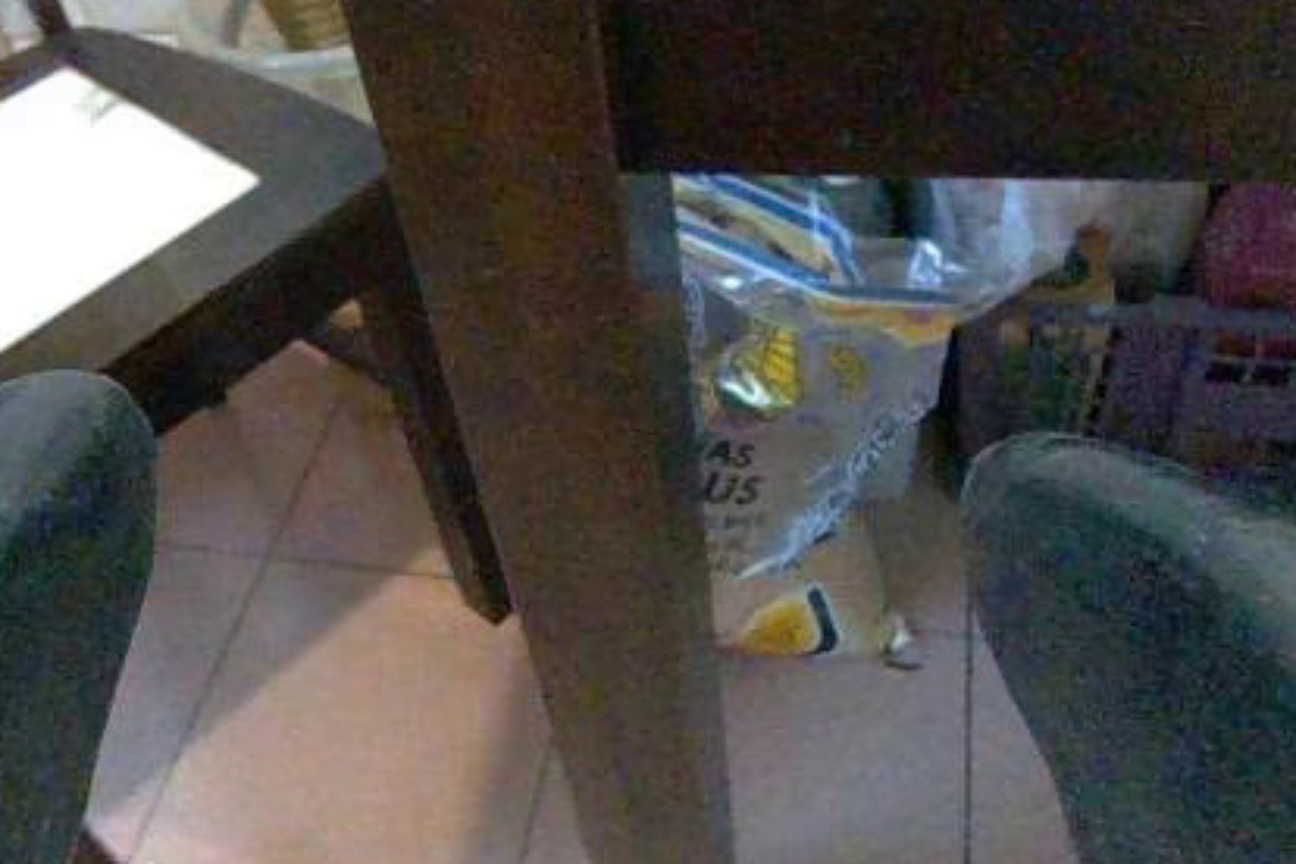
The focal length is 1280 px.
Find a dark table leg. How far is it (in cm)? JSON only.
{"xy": [536, 245], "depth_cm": 34.6}
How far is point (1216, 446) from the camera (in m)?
0.912
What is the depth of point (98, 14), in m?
1.208
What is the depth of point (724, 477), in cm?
84.1
